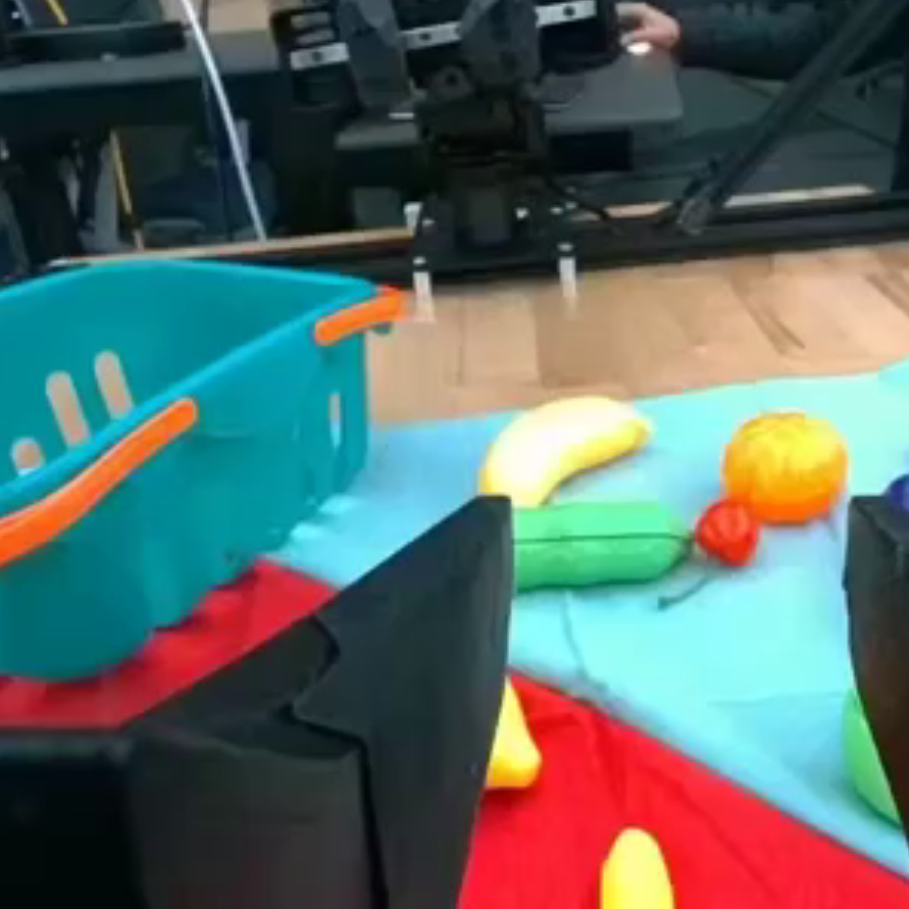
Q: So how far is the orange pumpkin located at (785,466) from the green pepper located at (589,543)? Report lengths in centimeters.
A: About 9.0 centimeters
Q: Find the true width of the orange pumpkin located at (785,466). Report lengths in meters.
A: About 0.050 meters
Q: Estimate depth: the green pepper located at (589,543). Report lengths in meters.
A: About 0.373 meters
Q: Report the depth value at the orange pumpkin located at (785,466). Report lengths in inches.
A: About 16.0 inches
